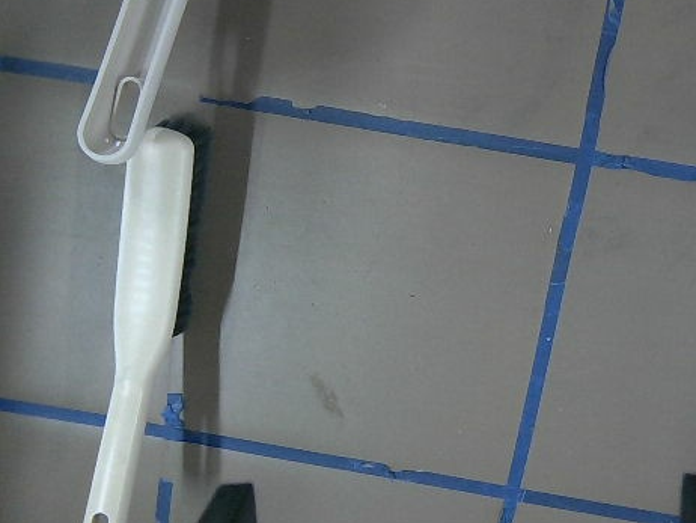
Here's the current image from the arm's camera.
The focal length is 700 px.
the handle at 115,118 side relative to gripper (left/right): left
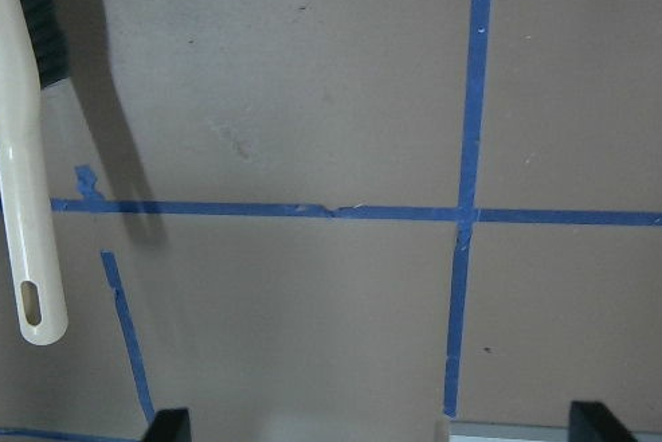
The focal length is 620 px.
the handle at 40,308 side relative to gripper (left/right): left
